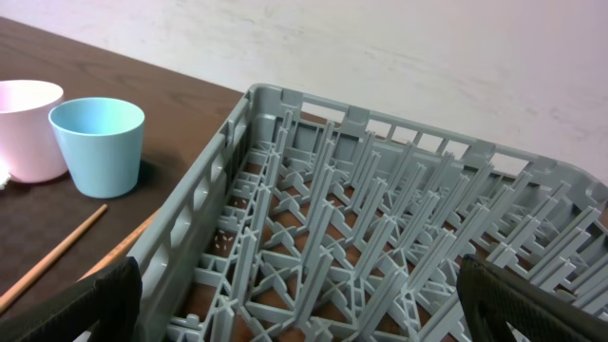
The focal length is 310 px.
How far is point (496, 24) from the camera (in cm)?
48.6
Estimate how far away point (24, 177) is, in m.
0.297
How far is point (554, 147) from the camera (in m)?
0.556
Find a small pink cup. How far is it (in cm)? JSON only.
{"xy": [32, 161], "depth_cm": 29.0}
